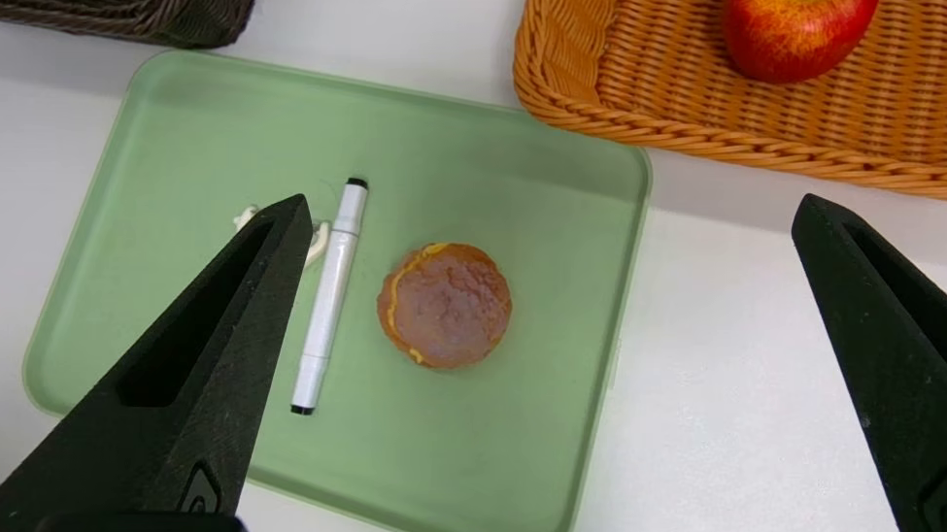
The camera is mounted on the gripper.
1. Tallying items from right to left across the image, does the bun get tallied before the red apple?
No.
2. When pixel columns are numbered from the right, which object has the smaller column index, the bun or the red apple?
The red apple.
